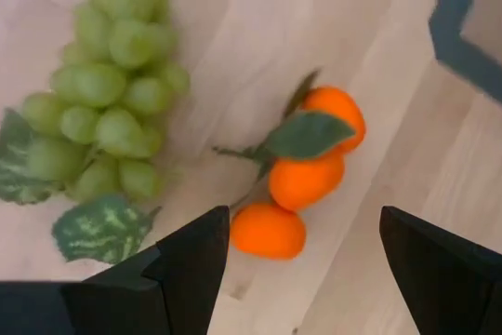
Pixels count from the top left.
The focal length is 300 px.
(1) how much sideways and how much vertical for the gripper to target the green leaf at pixel (101, 229)
(in metres)
Solution: 0.093 to the left, 0.019 down
(2) How far must you still advance to be level with the green leaf at pixel (101, 229), in metres?
Solution: 0.026
